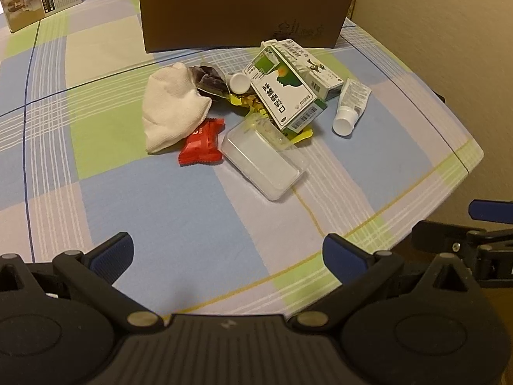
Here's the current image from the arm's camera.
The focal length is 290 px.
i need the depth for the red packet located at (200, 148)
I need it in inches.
Estimated at 12.4 in.
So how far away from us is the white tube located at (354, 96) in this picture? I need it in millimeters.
It's roughly 403 mm from the lens.
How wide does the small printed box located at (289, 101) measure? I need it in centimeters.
About 5.5 cm, judging by the image.
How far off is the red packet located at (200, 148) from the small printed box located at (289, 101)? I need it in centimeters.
approx 11.3 cm
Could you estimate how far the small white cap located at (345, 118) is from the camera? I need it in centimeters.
About 34.7 cm.
